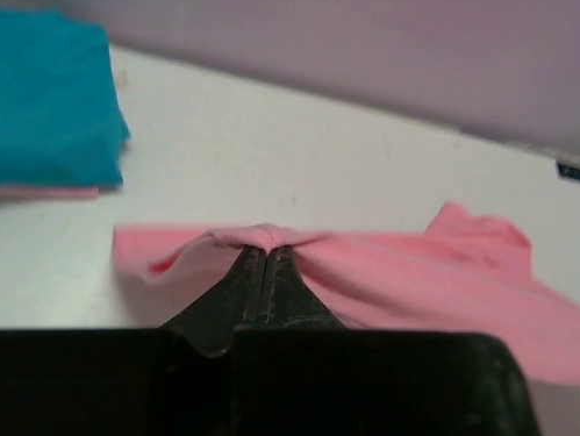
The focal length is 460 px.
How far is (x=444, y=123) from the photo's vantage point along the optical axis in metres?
0.730

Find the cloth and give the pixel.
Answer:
[412,272]

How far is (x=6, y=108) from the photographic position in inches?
16.76

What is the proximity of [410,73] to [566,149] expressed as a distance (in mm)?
376

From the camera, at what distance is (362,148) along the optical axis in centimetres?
65.3

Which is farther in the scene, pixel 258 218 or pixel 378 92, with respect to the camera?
pixel 378 92

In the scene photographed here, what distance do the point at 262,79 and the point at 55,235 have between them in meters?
0.339

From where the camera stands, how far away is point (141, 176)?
52.8 centimetres

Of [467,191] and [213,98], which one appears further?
[467,191]

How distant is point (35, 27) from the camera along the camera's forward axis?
1.556ft

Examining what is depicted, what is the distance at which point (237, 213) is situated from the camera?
552 millimetres

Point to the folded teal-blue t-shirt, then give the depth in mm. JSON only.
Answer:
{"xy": [12, 105], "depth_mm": 430}

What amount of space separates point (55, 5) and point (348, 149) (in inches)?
16.06

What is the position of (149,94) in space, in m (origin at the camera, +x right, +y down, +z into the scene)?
(-0.178, -0.156, 0.569)

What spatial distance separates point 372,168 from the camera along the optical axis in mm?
646

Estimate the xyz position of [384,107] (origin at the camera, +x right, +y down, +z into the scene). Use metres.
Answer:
(0.145, -0.170, 0.695)

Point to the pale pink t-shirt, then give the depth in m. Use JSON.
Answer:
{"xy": [16, 192], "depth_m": 0.458}

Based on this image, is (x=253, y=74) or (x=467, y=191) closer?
(x=253, y=74)

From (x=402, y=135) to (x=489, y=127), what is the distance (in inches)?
6.52

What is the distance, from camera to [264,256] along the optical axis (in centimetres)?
13.0
